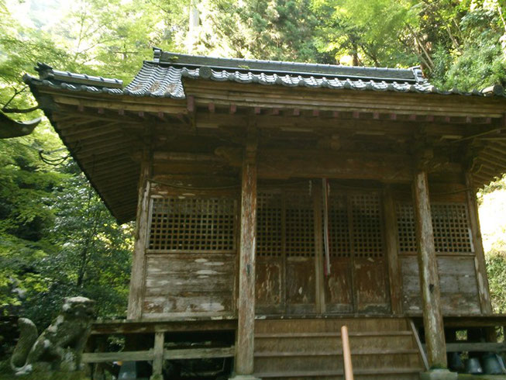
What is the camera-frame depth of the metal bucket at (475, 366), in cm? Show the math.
Edge pixels: (465, 368), (482, 368)
Actual size across the view ≈ 30.1 cm
Size in pixels = 482 - 465 = 17 px
Focal length ≈ 420 px
Depth = focal length · actual size / size in pixels = 420 · 30.1 / 17 = 743.6 cm
